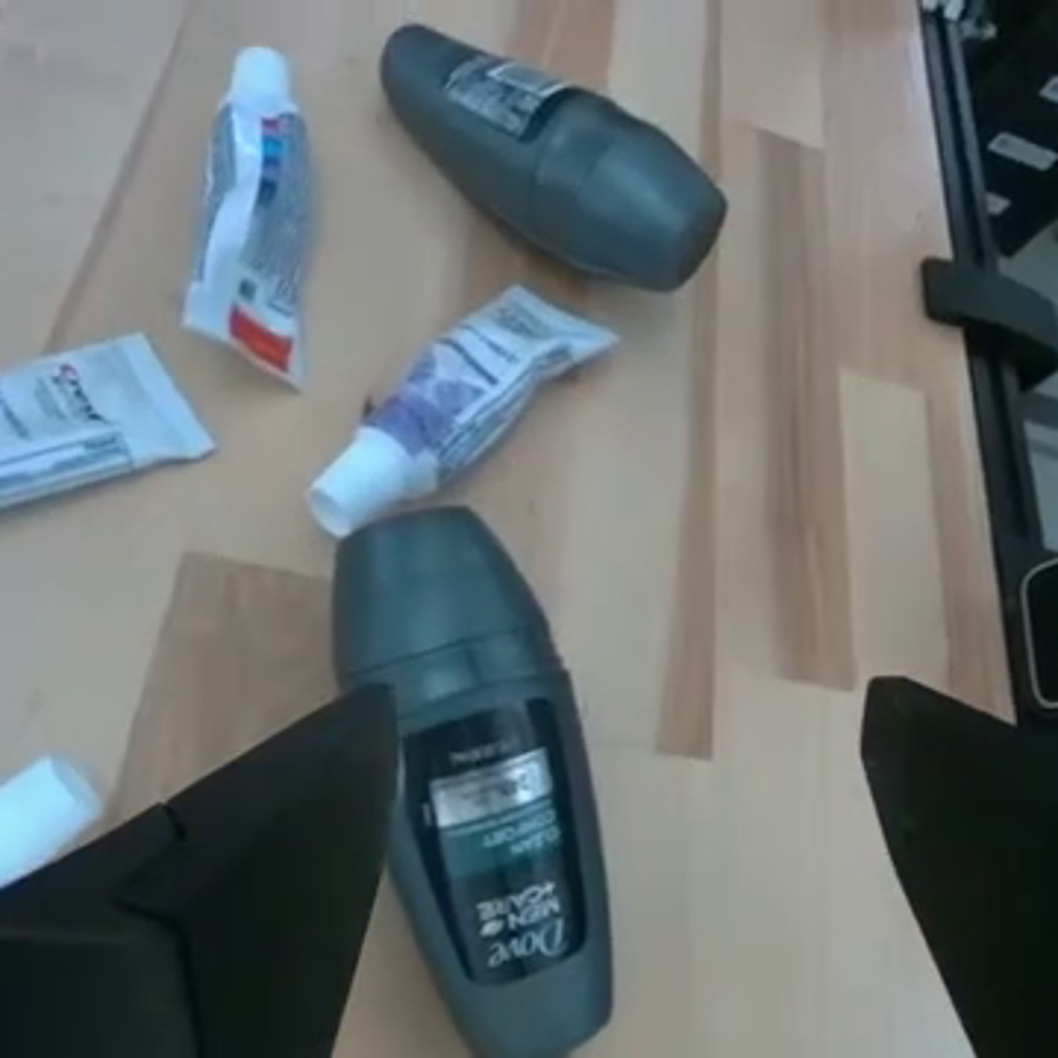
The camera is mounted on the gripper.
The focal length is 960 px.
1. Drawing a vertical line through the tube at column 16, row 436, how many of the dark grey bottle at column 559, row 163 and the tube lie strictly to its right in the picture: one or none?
One
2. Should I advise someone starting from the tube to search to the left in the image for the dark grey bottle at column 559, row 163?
No
